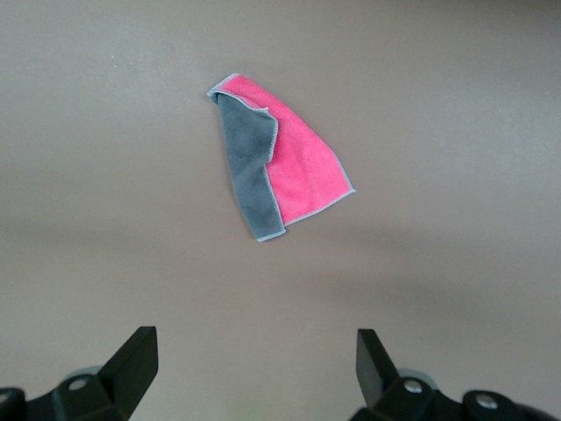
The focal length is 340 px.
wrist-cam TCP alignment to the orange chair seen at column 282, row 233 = Not in this picture
